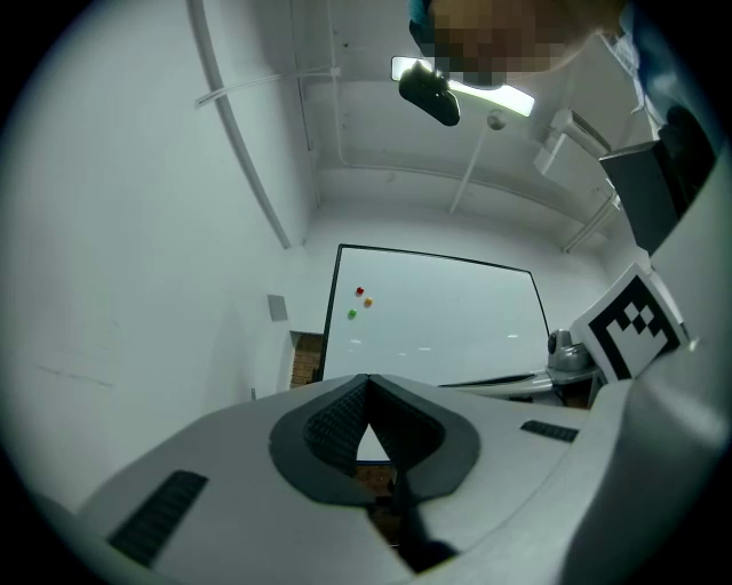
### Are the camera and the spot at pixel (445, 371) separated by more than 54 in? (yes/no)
No

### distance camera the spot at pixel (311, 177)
About 1.602 m from the camera.

